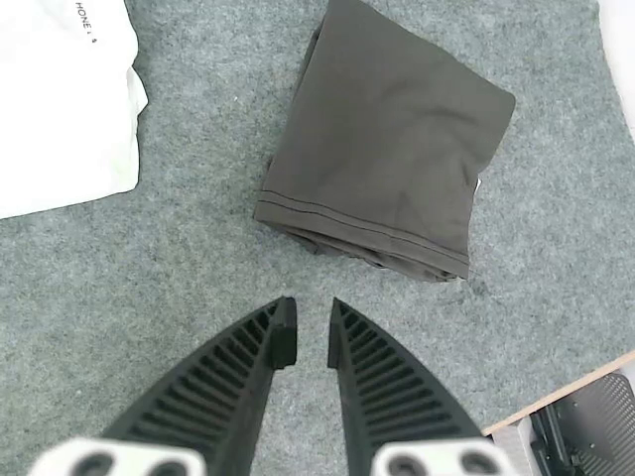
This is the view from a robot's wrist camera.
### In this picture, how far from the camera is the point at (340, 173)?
The depth is 29.5 centimetres.

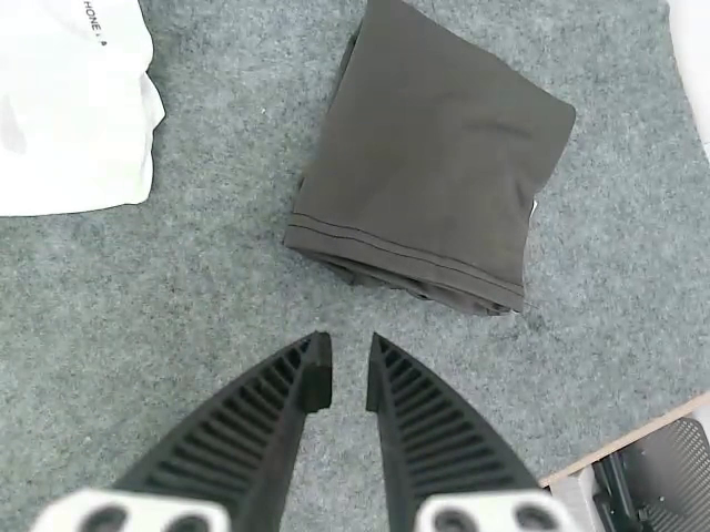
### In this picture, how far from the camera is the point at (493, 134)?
The depth is 31.9 centimetres.

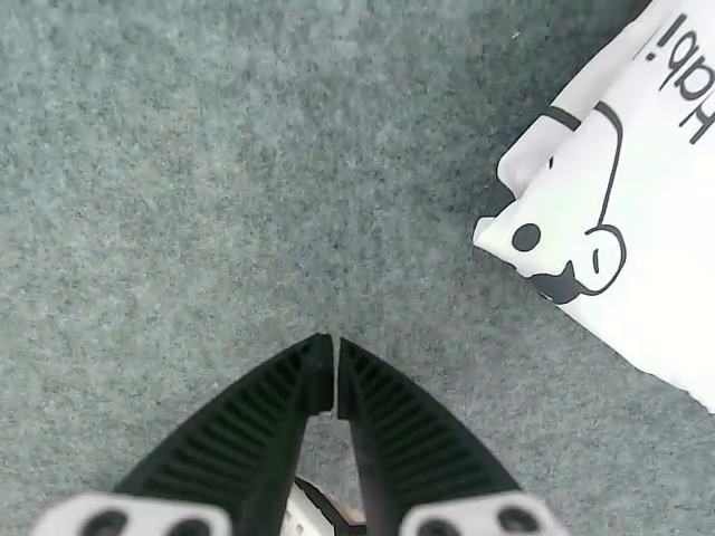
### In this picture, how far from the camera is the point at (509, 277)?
The depth is 23.9 centimetres.

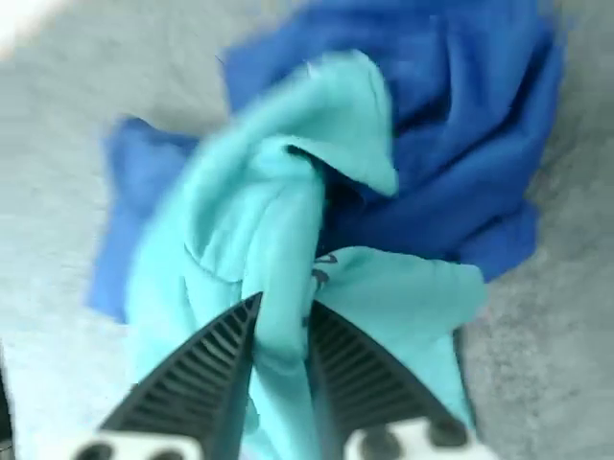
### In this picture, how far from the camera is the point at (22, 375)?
The depth is 33.0 centimetres.

